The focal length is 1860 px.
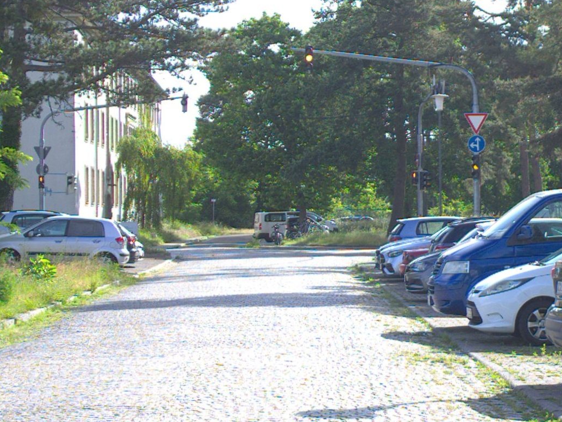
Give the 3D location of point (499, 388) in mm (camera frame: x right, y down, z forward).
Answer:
(2074, 1672, 17609)

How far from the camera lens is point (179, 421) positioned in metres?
14.0

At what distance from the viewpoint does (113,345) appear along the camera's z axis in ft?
74.5

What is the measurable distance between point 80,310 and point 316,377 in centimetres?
1435

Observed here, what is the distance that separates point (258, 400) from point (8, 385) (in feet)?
10.2

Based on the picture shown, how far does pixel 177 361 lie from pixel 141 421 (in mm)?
5635

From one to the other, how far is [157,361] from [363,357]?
2.49 metres

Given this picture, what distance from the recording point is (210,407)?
14.8 meters

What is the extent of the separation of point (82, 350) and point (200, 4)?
48.2 metres

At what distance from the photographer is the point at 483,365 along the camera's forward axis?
789 inches

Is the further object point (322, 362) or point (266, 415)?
point (322, 362)

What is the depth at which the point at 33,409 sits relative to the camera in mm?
14907

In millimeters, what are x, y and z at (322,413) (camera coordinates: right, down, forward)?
(321, 1546, 14316)

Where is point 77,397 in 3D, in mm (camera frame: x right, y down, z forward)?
(-1727, 1576, 15925)

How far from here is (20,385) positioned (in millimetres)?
17222

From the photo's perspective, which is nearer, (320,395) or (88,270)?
(320,395)

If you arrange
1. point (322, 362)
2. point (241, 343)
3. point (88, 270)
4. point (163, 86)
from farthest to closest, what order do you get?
1. point (163, 86)
2. point (88, 270)
3. point (241, 343)
4. point (322, 362)

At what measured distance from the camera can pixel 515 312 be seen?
22.6 m

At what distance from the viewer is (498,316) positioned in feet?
74.6

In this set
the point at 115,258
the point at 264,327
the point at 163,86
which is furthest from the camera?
the point at 163,86

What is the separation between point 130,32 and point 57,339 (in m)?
46.1

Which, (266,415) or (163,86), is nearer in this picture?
(266,415)

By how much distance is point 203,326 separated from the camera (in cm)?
2586
